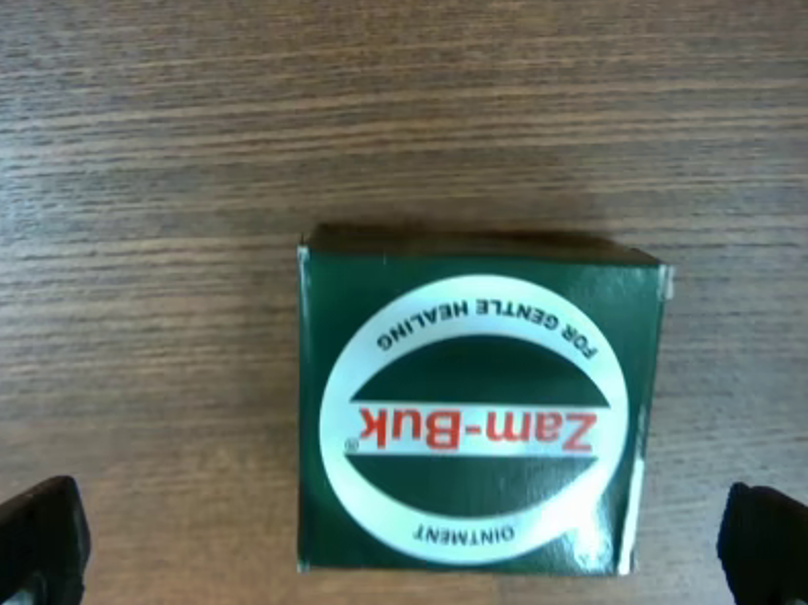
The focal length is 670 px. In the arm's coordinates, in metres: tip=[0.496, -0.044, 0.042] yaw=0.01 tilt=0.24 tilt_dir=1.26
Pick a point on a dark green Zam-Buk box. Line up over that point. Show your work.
Dark green Zam-Buk box: pixel (478, 347)
Where the gripper would land: (409, 434)
Error right in the image ≈ 0.012 m
Error up in the image ≈ 0.016 m
Image right, in the arm's axes = (cos(yaw), sin(yaw)) = (cos(0.01), sin(0.01)) = (1.000, 0.010)
Image up, in the arm's axes = (-sin(yaw), cos(yaw)) = (-0.010, 1.000)
Move = error right × image right + error up × image up = 0.012 × (1.000, 0.010) + 0.016 × (-0.010, 1.000) = (0.012, 0.016) m
New position = tip + move = (0.496, -0.044) + (0.012, 0.016) = (0.508, -0.028) m
Distance to move = √(0.012² + 0.016²) = 0.02000 m
Lined up already (within 0.02 m)? 0.02000 ≥ 0.02, so no
